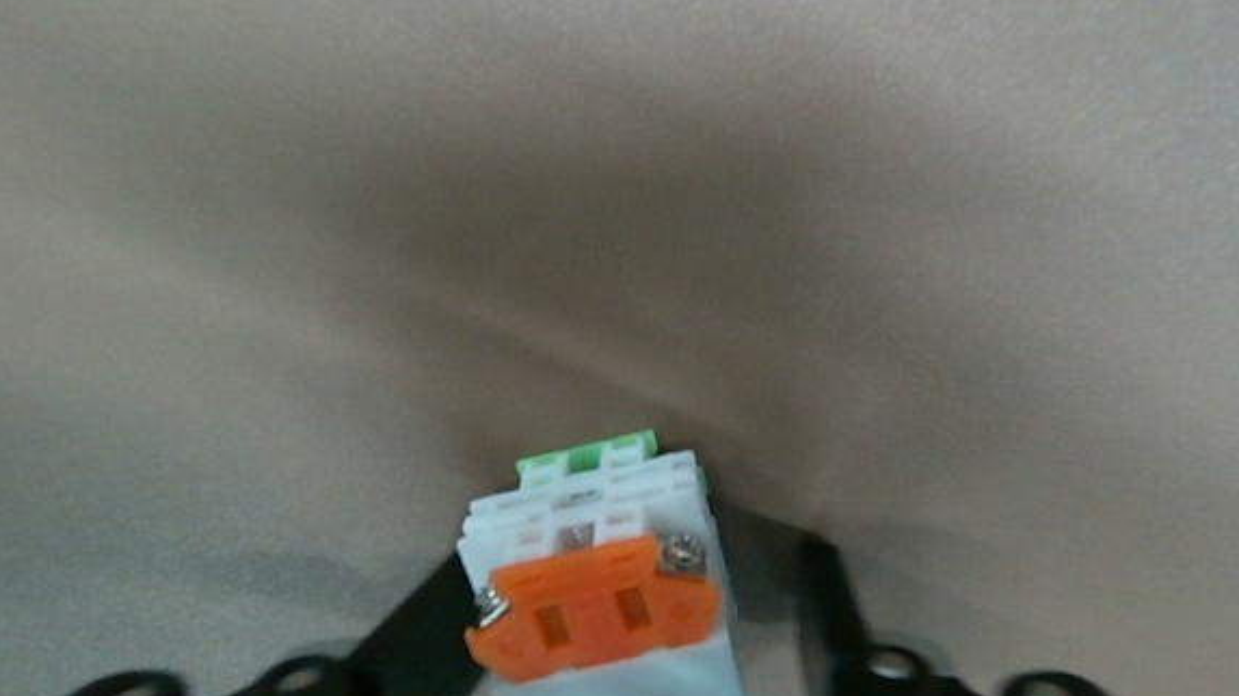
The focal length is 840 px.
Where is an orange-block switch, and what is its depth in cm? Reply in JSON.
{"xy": [589, 606], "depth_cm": 12.5}
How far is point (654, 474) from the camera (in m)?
0.137
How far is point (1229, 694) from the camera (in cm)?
17.2
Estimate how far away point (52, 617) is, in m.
0.150
